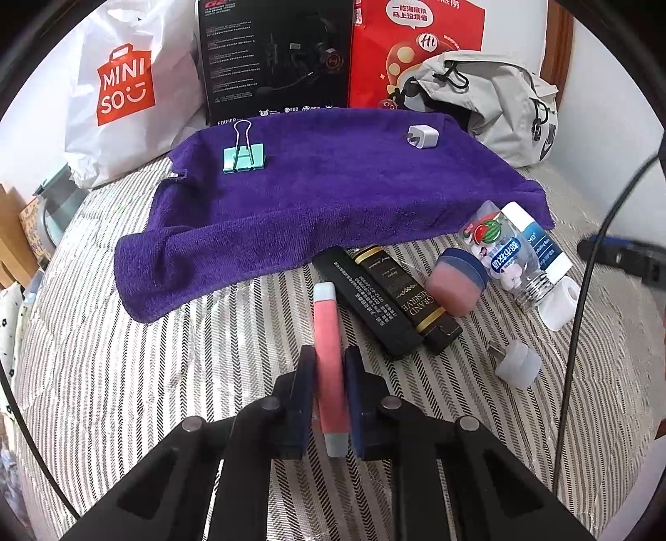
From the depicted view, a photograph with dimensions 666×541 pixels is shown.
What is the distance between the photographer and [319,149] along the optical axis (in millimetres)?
252

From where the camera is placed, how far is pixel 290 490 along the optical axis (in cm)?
8.8

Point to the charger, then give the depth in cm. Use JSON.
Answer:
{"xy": [423, 137], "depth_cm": 25.4}

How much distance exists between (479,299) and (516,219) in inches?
3.10

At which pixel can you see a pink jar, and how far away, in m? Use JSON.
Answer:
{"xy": [456, 283], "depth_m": 0.136}

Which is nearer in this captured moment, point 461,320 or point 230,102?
point 461,320

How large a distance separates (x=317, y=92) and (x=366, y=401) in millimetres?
394

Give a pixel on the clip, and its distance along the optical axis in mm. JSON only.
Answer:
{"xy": [244, 158], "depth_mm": 219}

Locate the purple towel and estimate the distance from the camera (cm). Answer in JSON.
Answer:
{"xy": [341, 187], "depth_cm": 20.7}

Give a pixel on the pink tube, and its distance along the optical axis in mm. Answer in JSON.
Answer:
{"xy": [329, 346], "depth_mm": 115}

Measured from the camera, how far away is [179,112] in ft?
0.788

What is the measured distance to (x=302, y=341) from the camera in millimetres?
133

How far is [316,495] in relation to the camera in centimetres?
8.7

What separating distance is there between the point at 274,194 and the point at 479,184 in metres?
0.217

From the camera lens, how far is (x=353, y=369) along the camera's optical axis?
0.097m

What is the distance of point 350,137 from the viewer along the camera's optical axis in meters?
0.273

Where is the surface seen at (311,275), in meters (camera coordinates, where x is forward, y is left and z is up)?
(0.159, 0.011, 0.008)

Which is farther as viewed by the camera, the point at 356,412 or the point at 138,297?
the point at 138,297

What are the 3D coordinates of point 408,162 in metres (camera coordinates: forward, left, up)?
(0.243, -0.086, 0.137)

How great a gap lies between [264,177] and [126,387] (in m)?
0.205

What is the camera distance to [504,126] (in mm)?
243

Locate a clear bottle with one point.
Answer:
(500,254)

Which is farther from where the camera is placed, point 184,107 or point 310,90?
point 310,90
